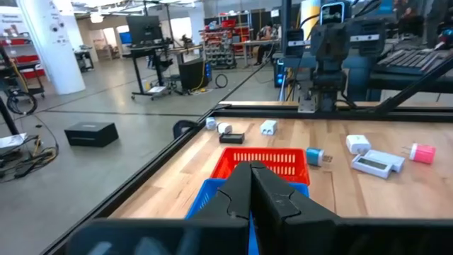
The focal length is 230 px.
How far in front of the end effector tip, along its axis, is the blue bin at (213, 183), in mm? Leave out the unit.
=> 208
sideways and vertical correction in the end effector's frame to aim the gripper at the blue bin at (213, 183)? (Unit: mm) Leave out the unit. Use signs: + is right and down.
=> [-34, 144]
